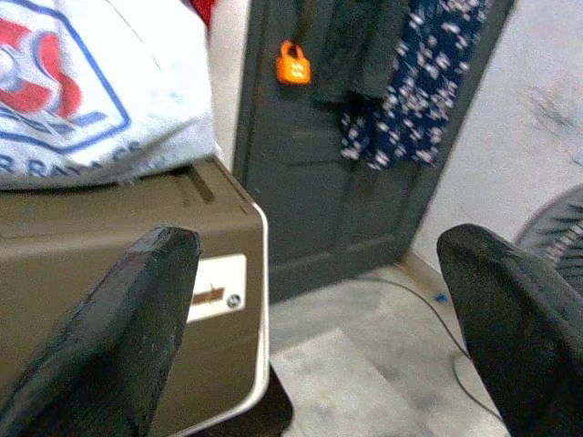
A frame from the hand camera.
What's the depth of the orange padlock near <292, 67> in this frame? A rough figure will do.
Approximately 72 centimetres.
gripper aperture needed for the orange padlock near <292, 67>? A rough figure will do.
Approximately 7 centimetres.
